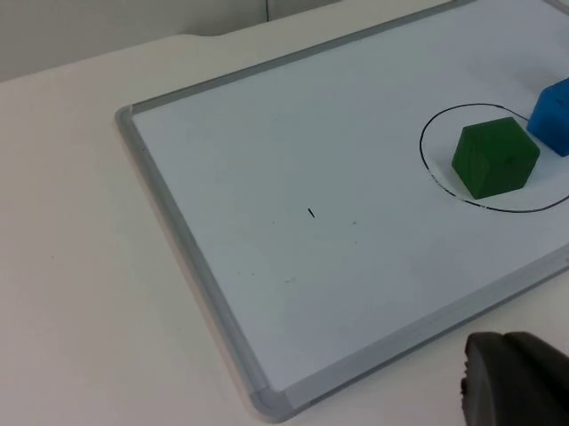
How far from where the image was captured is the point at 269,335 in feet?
1.402

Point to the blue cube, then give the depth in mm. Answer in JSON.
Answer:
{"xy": [553, 116], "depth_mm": 526}

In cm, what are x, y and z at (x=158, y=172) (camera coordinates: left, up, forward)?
(13.1, 5.1, 55.2)

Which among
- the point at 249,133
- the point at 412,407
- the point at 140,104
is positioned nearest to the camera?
the point at 412,407

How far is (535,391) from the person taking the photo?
0.091 metres

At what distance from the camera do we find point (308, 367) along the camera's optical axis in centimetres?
40.9

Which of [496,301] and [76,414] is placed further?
[496,301]

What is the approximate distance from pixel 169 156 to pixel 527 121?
37.8 centimetres

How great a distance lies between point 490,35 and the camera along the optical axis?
27.31 inches

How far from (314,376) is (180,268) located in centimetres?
15.1

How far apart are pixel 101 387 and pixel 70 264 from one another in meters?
0.125

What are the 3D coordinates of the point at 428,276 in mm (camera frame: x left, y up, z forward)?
(-118, -45, 458)

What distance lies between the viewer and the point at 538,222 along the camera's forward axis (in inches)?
19.38

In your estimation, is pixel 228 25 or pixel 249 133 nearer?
pixel 249 133

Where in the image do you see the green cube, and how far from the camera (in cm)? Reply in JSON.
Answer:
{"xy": [495, 159], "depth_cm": 47.8}

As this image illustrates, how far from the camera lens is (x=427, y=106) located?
0.604m

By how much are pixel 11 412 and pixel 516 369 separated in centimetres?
39.5

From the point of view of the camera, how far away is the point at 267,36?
717 millimetres

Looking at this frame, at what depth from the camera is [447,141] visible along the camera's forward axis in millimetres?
565
